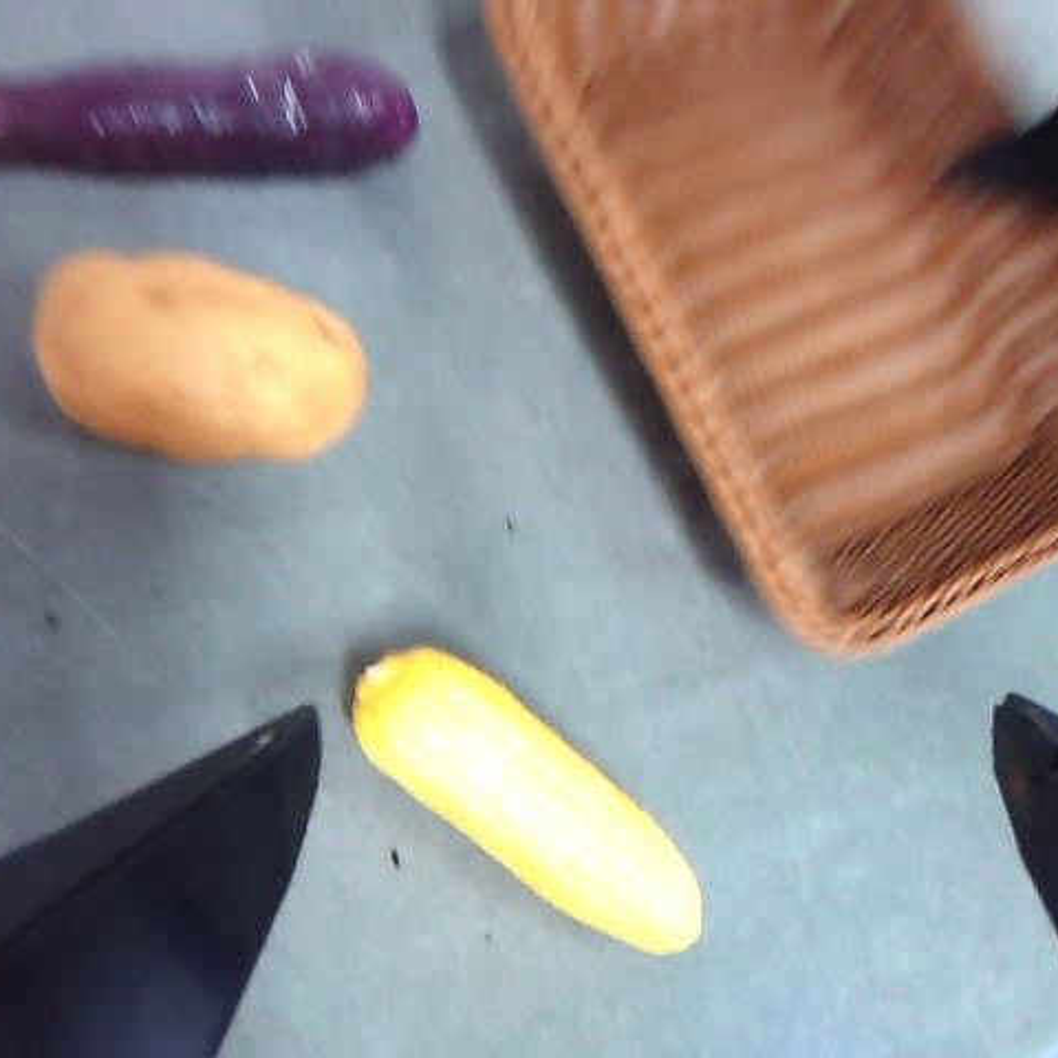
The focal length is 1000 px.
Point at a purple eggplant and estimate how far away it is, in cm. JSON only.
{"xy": [192, 115], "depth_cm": 34.0}
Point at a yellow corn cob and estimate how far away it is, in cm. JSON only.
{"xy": [523, 801], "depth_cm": 30.3}
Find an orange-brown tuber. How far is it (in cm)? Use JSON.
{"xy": [199, 355], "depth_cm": 29.0}
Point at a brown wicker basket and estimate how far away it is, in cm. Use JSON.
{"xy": [865, 331], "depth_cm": 47.2}
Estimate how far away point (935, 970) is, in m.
0.390
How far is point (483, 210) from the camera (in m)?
0.420
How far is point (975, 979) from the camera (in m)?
0.397
